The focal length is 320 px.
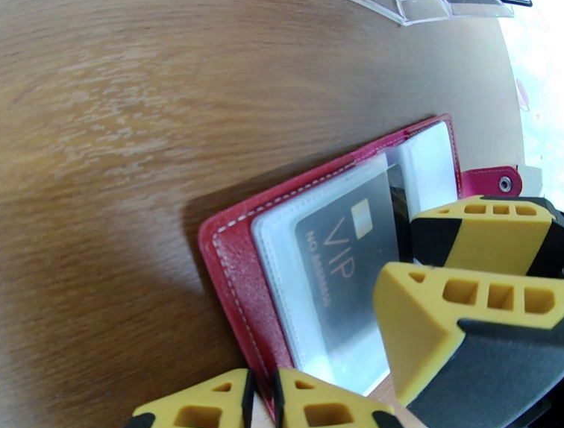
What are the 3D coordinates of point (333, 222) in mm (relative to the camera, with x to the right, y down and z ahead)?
(16, 3, 96)

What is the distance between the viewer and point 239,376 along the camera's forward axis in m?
0.08

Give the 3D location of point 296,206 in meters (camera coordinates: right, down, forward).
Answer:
(0.004, -0.002, 0.087)

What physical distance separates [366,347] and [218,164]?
3.45 inches

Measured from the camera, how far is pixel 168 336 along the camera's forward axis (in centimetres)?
7.3

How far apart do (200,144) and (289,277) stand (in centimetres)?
4.3

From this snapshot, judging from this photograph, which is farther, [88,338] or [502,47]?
[502,47]

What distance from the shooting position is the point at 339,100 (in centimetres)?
10.2

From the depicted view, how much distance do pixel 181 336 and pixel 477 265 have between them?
10.8 cm

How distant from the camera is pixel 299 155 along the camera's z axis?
0.307ft

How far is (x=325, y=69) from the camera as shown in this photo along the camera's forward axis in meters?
0.10

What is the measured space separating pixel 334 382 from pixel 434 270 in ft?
0.18

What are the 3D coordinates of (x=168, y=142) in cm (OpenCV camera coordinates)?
(-2.6, -1.7, 6.9)

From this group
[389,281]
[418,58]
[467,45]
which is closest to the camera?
[389,281]

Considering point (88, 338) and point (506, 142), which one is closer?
point (88, 338)

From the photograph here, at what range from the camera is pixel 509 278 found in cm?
6.6

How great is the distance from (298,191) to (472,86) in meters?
0.21

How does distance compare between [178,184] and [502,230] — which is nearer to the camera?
[178,184]

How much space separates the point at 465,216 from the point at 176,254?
100 millimetres

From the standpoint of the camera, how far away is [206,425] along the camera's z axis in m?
0.07

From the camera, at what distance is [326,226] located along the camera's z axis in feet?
0.31

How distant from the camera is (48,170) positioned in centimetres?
5.2

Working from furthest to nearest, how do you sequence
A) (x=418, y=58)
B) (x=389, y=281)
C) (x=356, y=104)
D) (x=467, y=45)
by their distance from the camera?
(x=467, y=45) > (x=418, y=58) > (x=356, y=104) > (x=389, y=281)
